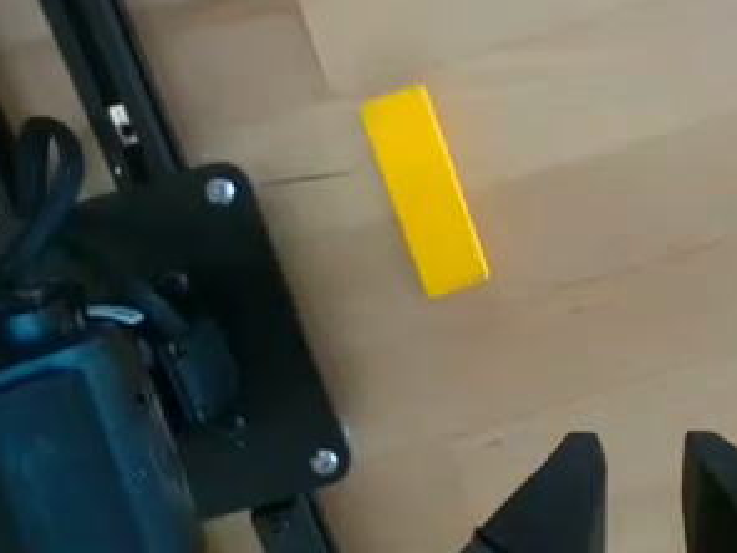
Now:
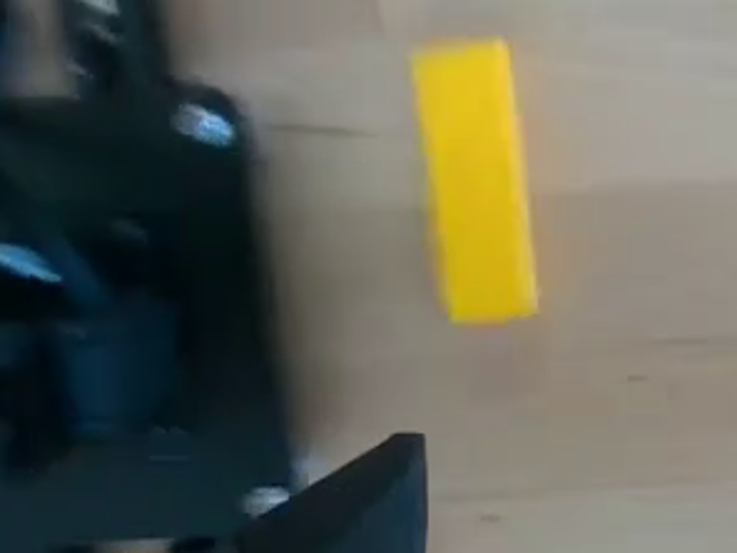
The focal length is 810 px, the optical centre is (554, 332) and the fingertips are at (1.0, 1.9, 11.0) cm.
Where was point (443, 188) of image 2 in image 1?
[400, 202]
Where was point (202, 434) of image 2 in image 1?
[269, 417]
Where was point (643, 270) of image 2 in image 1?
[562, 229]
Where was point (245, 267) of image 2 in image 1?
[274, 287]
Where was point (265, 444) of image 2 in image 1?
[318, 418]
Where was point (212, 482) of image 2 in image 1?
[286, 452]
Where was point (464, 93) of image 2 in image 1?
[403, 129]
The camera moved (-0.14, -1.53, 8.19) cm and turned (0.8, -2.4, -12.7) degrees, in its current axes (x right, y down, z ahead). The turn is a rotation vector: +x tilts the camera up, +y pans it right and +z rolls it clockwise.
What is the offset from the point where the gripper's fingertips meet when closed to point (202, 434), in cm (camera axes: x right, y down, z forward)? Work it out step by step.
Match in image 1: (269, 417)
Lens distortion: small
With the camera's turn undone = (269, 417) rotated by (-0.8, 2.4, 12.7) degrees = (293, 367)
Disparity in x = 293 - 202 = 91 px
Pixels from centre = 293 - 554 = -261 px
Depth = (focal length * move right - pixels from centre * move ahead) / disparity = (810 * (-0.14) - (-261) * 8.19) / 91 = (-113.4 - (-2137.59)) / 91 = 2024.19 / 91 = 22.2 cm
Right of the camera = (x - centre x) * depth / focal length = (202 - 554) * 22.2 / 810 = -9.6 cm
Down from the camera = (y - centre y) * depth / focal length = (434 - 332) * 22.2 / 810 = 2.8 cm
Offset = (right, down, depth) - fingertips = (-9.6, 2.8, 22.2) - (1.0, 1.9, 11.0) = (-10.6, 0.9, 11.2) cm
Between the fingers? no
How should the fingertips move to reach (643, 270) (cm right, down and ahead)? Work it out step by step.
Match in image 1: (562, 229)
Lens distortion: small
With the camera's turn undone = (562, 229) rotated by (-0.8, 2.4, 12.7) degrees = (617, 248)
Disparity in x = 617 - 643 = -26 px
Pixels from centre = 617 - 554 = 63 px
Depth = (focal length * move right - pixels from centre * move ahead) / disparity = (810 * (-0.14) - 63 * 8.19) / (-26) = (-113.4 - 515.97) / (-26) = -629.37 / (-26) = 24.2 cm
Right of the camera = (x - centre x) * depth / focal length = (643 - 554) * 24.2 / 810 = 2.7 cm
Down from the camera = (y - centre y) * depth / focal length = (270 - 332) * 24.2 / 810 = -1.9 cm
Offset = (right, down, depth) - fingertips = (2.7, -1.9, 24.2) - (1.0, 1.9, 11.0) = (1.7, -3.8, 13.2) cm
Between the fingers? no
